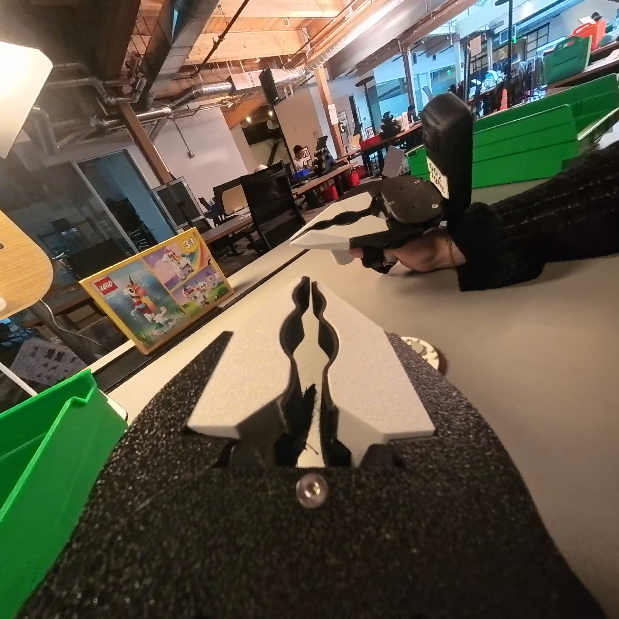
Where along the depth axis is the spot at (247, 15), counting from the camera (metres)? Reply in plain English.
The spot at (247, 15) sits about 3.916 m away.
In this image, which is closer: the yellow lego box at (157, 288) or the spot at (370, 357)? Reply in plain English.
The nearer one is the spot at (370, 357).
Note to self: check how much farther the spot at (109, 150) is from the camera than the spot at (57, 458). In metres, please. Reply in plain English.
Close to 4.678 m.
Give me the depth of the spot at (242, 397). In metres, please. Reply in plain English.
Around 0.072 m.
Distance of the spot at (109, 150) relative to the yellow lego box at (157, 288) (metres)? Reply in plain English.
Approximately 6.281 m.
Roughly how far is the spot at (247, 15) from the spot at (242, 397) in the actual scene (metres)? Reply in plain English.
My estimate is 5.953 m.
